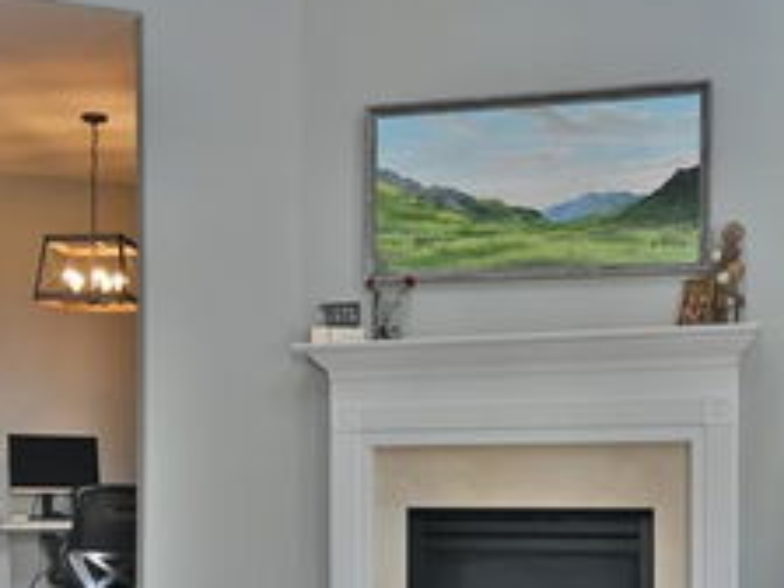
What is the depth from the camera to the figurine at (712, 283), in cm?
452.0
